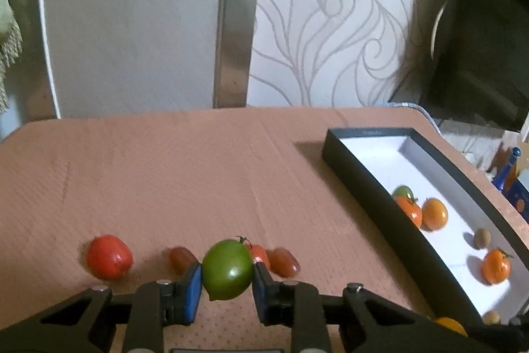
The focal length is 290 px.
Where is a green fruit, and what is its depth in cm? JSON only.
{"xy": [227, 263], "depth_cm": 14.6}
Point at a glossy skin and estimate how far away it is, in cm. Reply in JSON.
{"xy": [107, 258], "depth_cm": 19.6}
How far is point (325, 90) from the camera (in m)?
0.587
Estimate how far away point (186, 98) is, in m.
0.474
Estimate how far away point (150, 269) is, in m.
0.220
